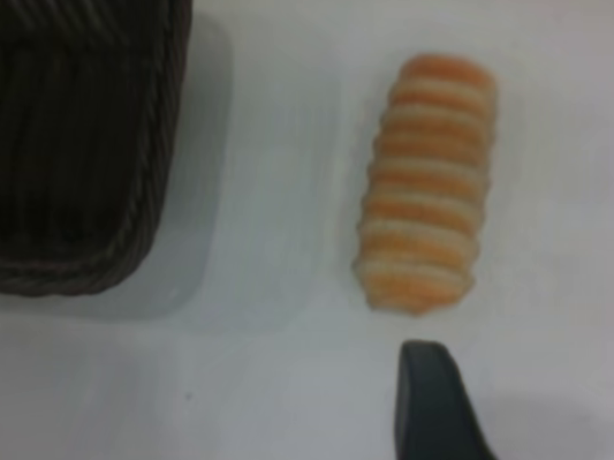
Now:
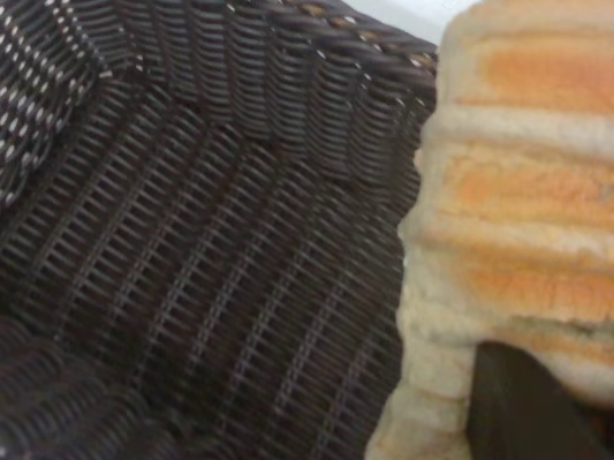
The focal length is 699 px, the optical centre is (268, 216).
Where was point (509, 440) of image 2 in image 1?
on the gripper
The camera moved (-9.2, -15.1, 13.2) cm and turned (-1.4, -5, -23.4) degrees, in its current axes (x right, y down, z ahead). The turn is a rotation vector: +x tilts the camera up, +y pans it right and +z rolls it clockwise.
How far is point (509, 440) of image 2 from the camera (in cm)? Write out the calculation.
Match in image 1: it moves with the camera, so can't triangulate
Depth ≈ 9.3 cm
